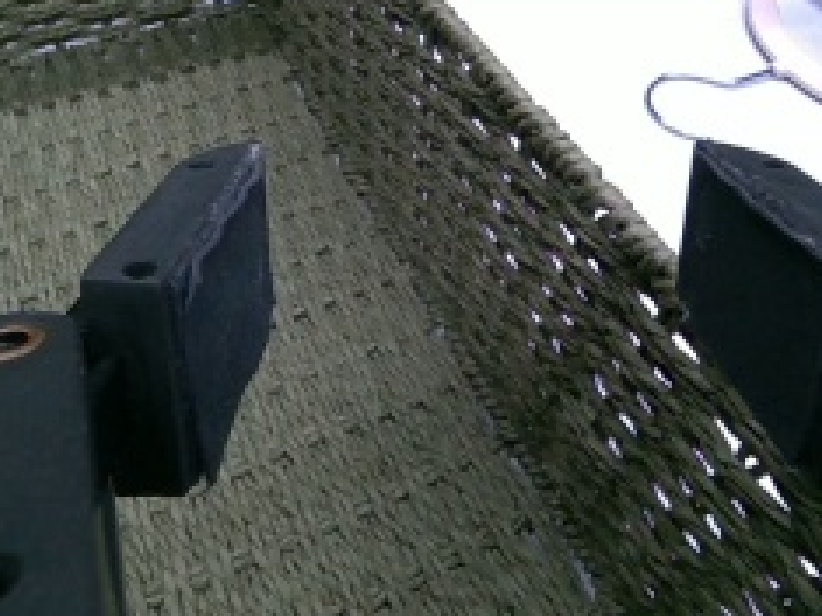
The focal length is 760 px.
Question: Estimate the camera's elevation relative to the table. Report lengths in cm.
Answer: It's 23.5 centimeters up.

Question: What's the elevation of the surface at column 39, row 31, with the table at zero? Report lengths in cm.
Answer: Its height is 2.1 centimeters.

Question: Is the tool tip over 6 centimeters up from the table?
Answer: Yes.

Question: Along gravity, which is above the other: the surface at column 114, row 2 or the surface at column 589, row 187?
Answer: It's the surface at column 589, row 187.

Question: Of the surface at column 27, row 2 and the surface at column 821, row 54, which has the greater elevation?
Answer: The surface at column 27, row 2 is higher.

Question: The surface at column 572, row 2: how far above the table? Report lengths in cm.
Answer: It's 0.0 centimeters up.

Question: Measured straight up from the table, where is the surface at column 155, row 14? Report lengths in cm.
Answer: It's 1.8 centimeters up.

